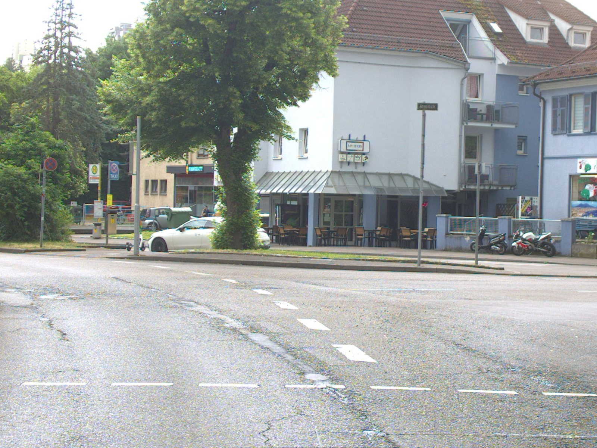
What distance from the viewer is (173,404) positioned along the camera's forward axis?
9.48 metres

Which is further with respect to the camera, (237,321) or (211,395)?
(237,321)

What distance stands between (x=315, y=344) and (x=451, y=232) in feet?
128

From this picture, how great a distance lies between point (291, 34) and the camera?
116ft

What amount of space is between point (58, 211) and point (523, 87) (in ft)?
85.4

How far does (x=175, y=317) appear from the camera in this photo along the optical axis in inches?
659

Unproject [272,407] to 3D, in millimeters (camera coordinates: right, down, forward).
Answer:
(-194, 1356, 9527)

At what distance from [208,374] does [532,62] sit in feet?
165

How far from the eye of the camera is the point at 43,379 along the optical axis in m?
10.8

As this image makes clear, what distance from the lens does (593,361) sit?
43.6 ft

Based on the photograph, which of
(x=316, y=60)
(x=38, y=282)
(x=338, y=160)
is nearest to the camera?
(x=38, y=282)

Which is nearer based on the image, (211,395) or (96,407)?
(96,407)

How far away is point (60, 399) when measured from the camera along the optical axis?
968 cm

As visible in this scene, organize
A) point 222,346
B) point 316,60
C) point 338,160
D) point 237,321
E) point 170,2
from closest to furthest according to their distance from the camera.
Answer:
point 222,346 < point 237,321 < point 170,2 < point 316,60 < point 338,160

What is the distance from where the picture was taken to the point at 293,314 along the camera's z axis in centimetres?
1761

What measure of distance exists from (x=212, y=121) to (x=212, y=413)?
2851cm

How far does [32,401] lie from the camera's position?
9.52 metres

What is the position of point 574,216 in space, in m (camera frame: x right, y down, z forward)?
(11.54, -0.30, 53.41)

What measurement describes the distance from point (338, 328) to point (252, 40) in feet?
81.6

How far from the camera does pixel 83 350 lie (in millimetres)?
12898

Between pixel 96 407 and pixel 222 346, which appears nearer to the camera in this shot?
pixel 96 407

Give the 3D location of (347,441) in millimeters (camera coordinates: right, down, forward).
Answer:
(314, 1392, 8234)

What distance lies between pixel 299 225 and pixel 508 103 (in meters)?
11.5
